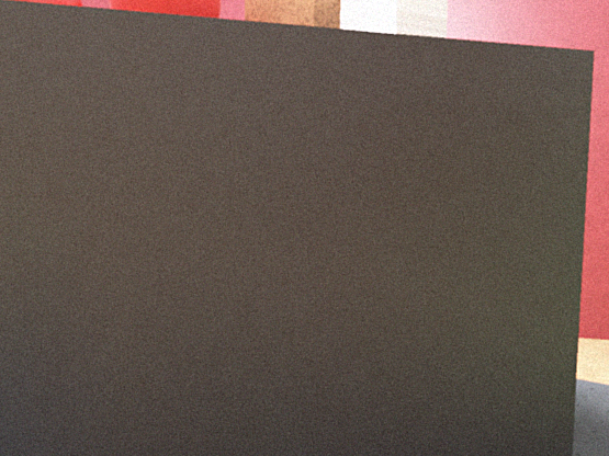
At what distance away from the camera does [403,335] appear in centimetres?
43.8

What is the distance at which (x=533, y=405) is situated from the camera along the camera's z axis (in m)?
0.490

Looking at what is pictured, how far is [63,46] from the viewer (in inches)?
13.39

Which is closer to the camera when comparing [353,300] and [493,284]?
[353,300]

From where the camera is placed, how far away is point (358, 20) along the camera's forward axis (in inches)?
18.29

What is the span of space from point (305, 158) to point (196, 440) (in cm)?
16.9

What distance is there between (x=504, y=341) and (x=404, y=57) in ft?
0.662

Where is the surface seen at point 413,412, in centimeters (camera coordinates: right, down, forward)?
(7.0, 11.9, 44.8)

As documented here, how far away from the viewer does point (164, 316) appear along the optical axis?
0.374m

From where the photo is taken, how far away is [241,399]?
0.398 m

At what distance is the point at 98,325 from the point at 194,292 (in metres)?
0.052

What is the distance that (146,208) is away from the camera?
364 millimetres

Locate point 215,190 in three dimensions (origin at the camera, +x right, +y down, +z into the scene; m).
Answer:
(-0.048, -0.020, 0.378)

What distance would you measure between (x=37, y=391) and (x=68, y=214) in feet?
0.295

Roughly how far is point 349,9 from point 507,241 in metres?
0.187

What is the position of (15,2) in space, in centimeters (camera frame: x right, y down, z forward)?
(-13.3, -10.4, 33.0)

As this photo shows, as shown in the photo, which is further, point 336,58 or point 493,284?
point 493,284

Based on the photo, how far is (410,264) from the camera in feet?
1.426

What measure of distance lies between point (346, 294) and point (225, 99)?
0.134m

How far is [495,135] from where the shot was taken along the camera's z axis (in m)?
0.451
